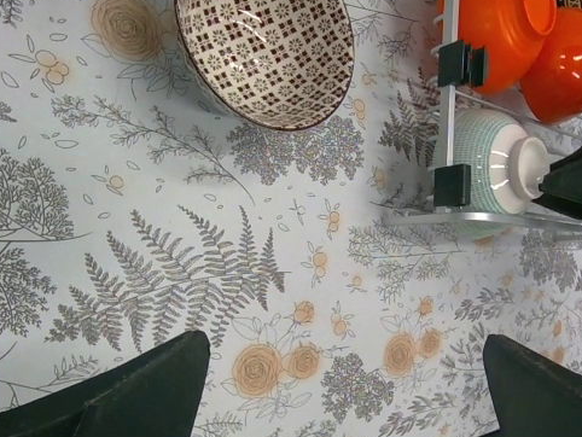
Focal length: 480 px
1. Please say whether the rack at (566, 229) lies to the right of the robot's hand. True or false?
true
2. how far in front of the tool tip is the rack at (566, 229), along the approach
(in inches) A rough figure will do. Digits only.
9
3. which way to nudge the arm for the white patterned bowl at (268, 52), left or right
left
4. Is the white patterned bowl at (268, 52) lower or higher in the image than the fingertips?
higher
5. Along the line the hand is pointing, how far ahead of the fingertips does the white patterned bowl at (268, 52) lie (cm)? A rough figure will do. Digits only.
25
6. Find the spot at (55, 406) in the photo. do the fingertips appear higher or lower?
higher
